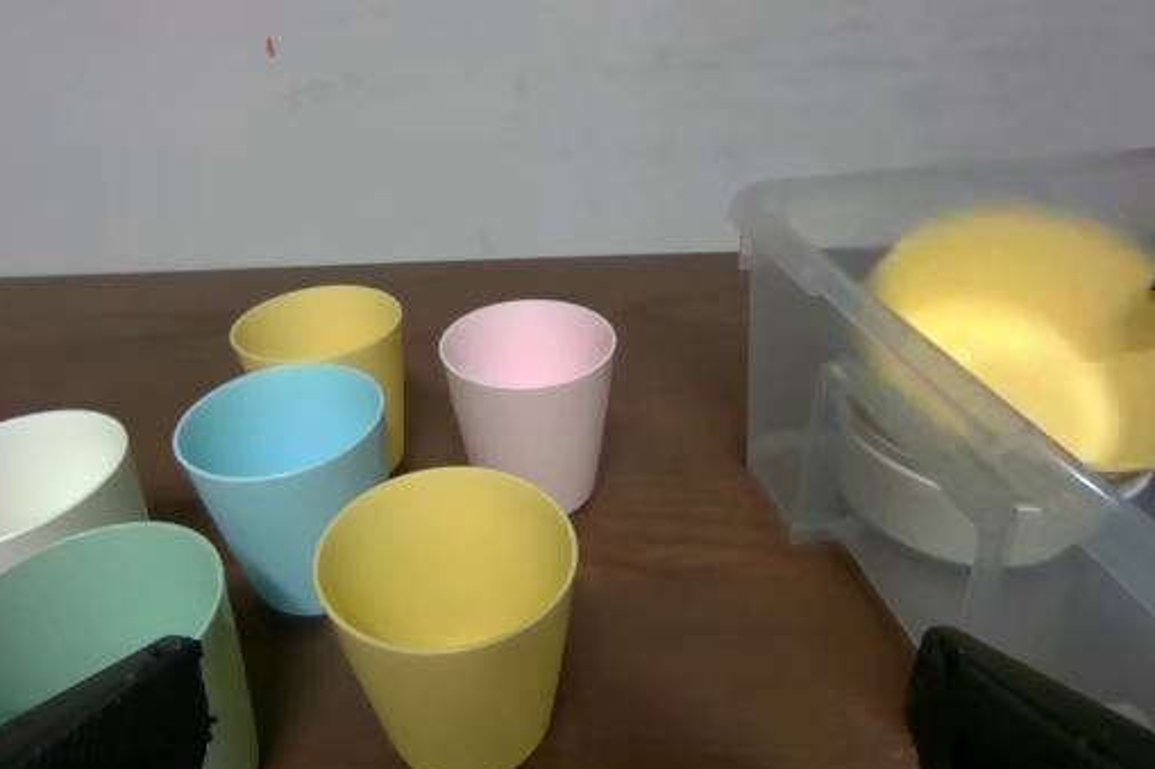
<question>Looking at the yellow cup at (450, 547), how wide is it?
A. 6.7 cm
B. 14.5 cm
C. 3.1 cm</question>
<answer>A</answer>
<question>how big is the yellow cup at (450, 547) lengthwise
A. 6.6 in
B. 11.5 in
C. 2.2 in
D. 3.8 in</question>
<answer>D</answer>
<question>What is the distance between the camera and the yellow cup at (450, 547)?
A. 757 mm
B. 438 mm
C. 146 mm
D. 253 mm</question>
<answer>D</answer>
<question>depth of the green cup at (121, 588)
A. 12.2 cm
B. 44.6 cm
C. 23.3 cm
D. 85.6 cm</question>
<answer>C</answer>
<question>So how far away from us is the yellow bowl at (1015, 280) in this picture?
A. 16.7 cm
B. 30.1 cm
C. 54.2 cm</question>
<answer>B</answer>
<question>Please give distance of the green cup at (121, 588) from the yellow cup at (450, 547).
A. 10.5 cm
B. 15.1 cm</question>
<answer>A</answer>
